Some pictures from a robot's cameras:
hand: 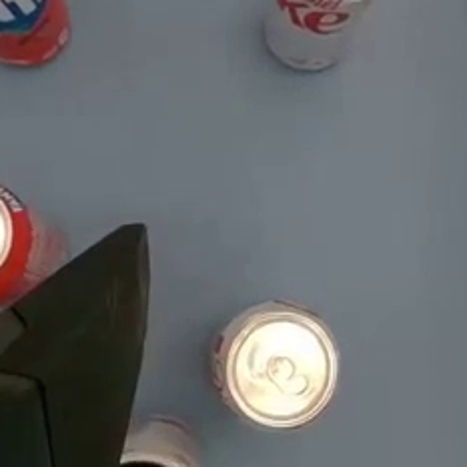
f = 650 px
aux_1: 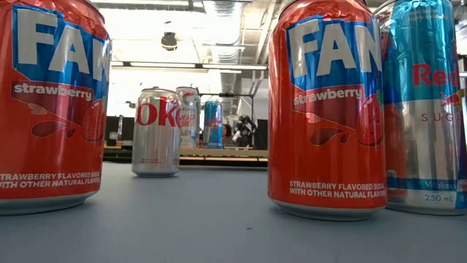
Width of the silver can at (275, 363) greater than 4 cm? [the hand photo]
yes
